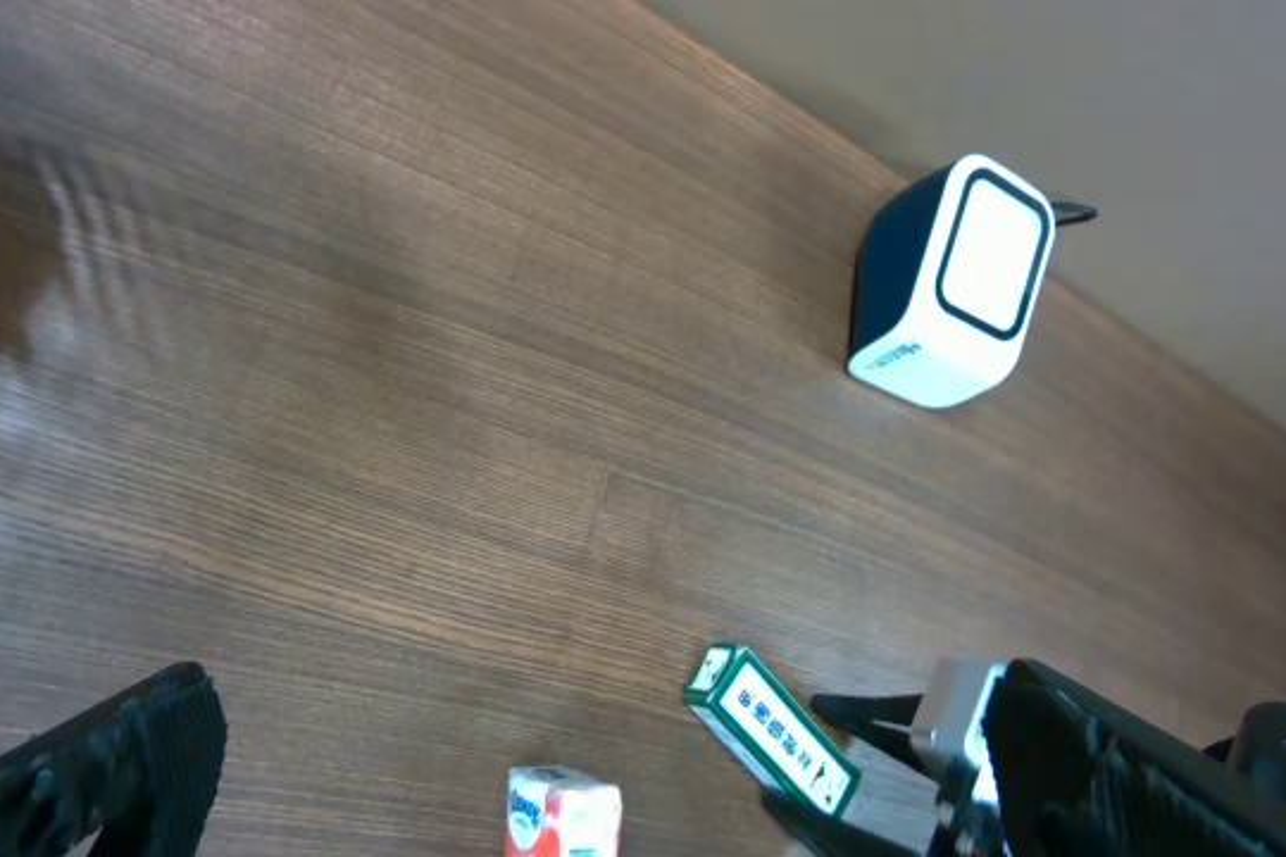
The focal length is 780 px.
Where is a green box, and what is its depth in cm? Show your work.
Position in the image: (737, 698)
Edges: (743, 761), (802, 706)
Size in the image = sqrt((802 - 743)^2 + (761 - 706)^2) = 81 px
Physical size ≈ 3.9 cm
Distance from the camera = focal length * physical size / size in the image = 780 * 3.9 / 81 = 37.6 cm
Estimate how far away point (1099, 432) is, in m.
0.58
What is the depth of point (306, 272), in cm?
32.7
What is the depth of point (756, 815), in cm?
36.9
